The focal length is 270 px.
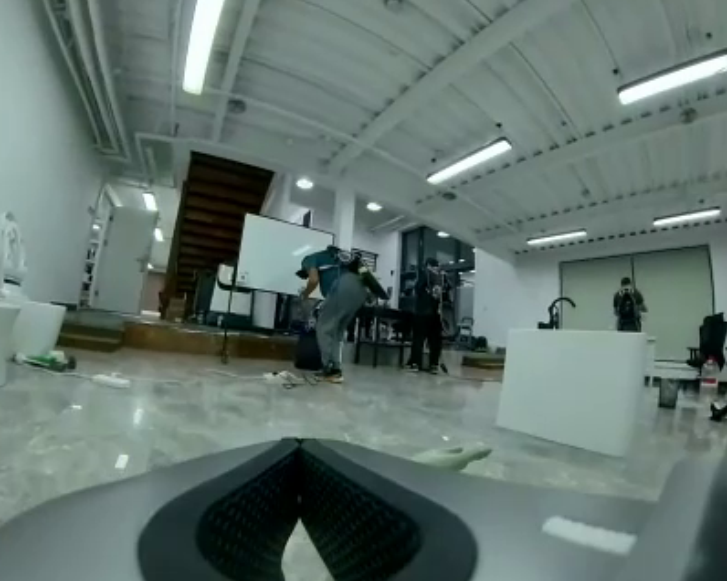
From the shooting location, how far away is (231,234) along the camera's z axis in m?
4.27

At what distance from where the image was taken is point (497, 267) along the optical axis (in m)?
6.81

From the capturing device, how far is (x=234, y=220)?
4135mm

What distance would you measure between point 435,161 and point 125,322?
4.26m

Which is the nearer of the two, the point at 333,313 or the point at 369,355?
the point at 333,313

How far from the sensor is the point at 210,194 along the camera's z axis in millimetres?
3625

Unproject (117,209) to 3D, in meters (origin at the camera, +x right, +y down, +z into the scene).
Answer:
(-4.078, -1.513, 3.452)

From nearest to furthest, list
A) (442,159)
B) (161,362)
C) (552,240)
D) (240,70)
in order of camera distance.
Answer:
(161,362)
(240,70)
(442,159)
(552,240)

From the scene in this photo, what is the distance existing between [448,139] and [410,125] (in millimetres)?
521

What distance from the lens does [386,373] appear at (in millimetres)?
3217

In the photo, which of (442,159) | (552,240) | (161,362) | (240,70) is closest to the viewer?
(161,362)

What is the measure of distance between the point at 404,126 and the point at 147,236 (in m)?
4.26

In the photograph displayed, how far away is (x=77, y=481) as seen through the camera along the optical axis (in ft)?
1.09

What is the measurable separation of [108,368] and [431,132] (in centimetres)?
386.9

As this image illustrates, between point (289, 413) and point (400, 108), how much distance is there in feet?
9.42

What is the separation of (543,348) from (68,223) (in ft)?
14.78

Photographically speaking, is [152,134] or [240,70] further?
[152,134]

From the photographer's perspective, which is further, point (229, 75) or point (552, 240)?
point (552, 240)

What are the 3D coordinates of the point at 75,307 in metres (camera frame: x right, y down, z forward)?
(-3.779, 0.165, 2.423)

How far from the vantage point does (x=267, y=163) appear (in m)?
3.43

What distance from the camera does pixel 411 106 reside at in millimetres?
2490

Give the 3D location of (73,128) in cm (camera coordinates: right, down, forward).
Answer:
(-286.4, -182.5, 166.4)

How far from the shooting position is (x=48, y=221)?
1.61 m
